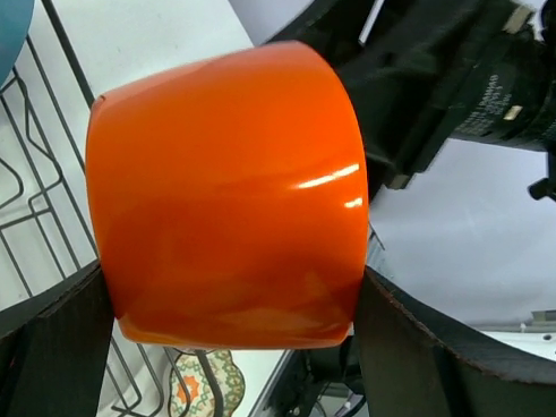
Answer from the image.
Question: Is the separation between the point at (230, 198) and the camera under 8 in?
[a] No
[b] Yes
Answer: [b]

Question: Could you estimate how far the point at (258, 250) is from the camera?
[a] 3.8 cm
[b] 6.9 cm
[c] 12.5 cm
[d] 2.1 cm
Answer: [c]

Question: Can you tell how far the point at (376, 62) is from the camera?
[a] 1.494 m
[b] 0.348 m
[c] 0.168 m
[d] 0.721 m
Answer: [c]

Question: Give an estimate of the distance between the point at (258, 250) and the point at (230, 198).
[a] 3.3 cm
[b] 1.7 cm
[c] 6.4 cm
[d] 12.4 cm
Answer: [b]

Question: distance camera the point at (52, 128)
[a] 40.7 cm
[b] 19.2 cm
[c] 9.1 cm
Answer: [a]

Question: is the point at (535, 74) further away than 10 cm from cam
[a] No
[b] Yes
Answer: [b]

